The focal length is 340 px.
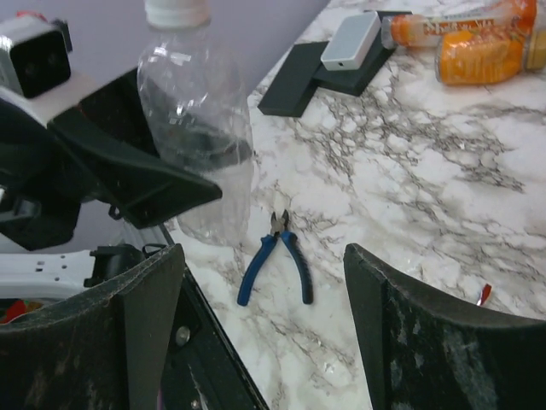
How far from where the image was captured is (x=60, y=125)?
0.714 ft

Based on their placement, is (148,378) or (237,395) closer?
(148,378)

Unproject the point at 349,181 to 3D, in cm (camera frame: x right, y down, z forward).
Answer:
(10.7, -3.8, 48.6)

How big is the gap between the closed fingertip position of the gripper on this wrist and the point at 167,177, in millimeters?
112

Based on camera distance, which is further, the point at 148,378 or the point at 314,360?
the point at 314,360

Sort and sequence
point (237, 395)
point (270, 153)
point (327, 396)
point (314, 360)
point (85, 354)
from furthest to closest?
point (270, 153), point (237, 395), point (314, 360), point (327, 396), point (85, 354)

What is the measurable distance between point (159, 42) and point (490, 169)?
37.5 cm

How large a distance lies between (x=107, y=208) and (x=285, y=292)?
503mm

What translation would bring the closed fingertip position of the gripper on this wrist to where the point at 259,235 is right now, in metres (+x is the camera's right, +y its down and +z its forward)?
(-0.020, 0.025, 0.386)

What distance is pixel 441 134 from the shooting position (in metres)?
0.437

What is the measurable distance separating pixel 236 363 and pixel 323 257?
0.618ft

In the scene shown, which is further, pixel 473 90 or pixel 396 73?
pixel 396 73

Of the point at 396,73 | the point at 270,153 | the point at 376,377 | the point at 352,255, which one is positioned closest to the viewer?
the point at 376,377

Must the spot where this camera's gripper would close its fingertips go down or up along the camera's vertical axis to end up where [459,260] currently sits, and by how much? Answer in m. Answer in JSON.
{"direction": "down", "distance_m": 0.038}

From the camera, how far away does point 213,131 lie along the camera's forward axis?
204 mm

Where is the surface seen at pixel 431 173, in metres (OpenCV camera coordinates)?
(0.197, -0.043, 0.421)

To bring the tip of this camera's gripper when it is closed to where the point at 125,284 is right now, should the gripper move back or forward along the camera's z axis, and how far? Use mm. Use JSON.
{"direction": "back", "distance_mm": 51}

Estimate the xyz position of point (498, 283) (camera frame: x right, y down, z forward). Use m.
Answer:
(0.223, 0.075, 0.330)

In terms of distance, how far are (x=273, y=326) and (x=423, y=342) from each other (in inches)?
15.86

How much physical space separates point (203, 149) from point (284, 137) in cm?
41.2

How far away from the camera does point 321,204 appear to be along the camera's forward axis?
0.495 metres

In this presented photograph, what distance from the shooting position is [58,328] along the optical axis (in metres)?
0.065

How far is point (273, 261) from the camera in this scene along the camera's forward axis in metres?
0.497

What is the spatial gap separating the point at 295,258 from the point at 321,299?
2.51 inches

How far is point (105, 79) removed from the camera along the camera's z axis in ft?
2.021

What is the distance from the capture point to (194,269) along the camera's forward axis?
0.584 meters

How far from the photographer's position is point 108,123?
0.831ft
